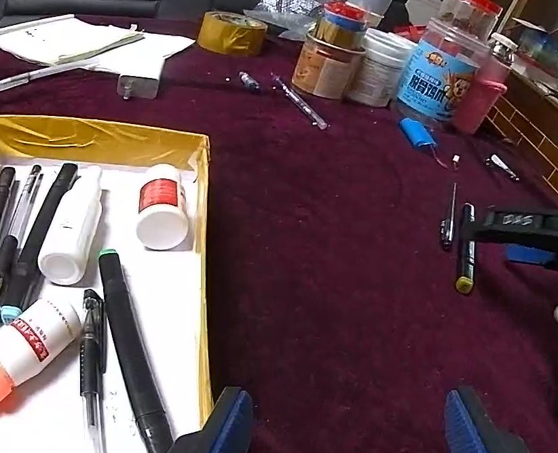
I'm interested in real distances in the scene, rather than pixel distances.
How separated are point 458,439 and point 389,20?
5.777 feet

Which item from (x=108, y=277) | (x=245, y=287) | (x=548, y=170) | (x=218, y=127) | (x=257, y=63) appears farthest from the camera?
(x=548, y=170)

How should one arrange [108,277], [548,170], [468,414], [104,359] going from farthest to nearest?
[548,170] → [108,277] → [104,359] → [468,414]

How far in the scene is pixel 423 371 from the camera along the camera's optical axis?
24.1cm

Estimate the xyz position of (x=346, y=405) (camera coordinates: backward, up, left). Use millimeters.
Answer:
(-209, -96, -35)

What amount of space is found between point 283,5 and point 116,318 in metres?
1.42

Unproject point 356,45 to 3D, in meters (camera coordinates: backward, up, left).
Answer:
(-0.519, 0.247, -0.094)

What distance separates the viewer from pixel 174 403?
0.18 meters

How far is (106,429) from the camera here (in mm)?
164

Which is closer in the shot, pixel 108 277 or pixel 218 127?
pixel 108 277

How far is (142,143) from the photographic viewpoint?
0.31 metres

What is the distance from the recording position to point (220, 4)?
135.0 centimetres

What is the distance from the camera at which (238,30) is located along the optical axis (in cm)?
59.9

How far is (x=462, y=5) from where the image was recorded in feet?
1.63

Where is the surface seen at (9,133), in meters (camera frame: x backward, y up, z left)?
(-0.277, 0.080, 0.215)

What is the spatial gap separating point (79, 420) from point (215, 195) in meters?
0.20

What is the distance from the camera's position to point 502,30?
52.89 inches

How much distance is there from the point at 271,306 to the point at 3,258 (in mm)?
170

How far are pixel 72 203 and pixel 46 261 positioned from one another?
0.04 m

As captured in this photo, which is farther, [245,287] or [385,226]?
[385,226]

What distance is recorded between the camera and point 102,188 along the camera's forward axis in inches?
11.39

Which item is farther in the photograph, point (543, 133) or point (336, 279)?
point (543, 133)

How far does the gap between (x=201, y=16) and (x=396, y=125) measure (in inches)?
42.78
